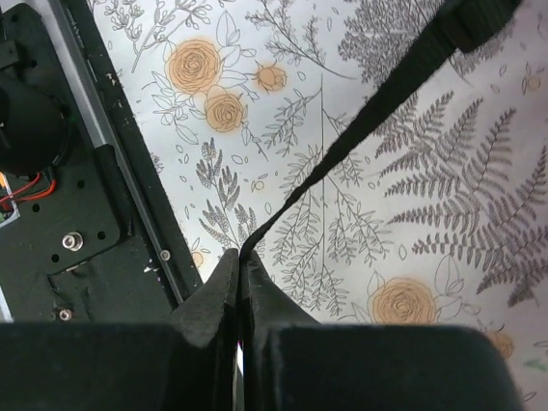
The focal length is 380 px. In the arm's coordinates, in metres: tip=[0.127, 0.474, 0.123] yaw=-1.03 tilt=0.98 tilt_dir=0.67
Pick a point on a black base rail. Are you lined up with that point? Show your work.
Black base rail: at (114, 170)
Going straight down, the gripper lands at: (272, 256)
Gap right in the image ≈ -0.113 m
Gap up in the image ≈ 0.062 m
Image right, in the arm's axes = (cos(yaw), sin(yaw)) = (cos(-1.03), sin(-1.03)) = (0.515, -0.857)
Image up, in the arm's axes = (-sin(yaw), cos(yaw)) = (0.857, 0.515)
Move = gap right × image right + gap up × image up = -0.113 × (0.515, -0.857) + 0.062 × (0.857, 0.515) = (-0.005, 0.129) m
New position = tip + move = (0.127, 0.474) + (-0.005, 0.129) = (0.122, 0.603) m
Distance to move = √((-0.005)² + 0.129²) = 0.129 m
Lined up (within 0.02 m)? 0.129 ≥ 0.02, so no
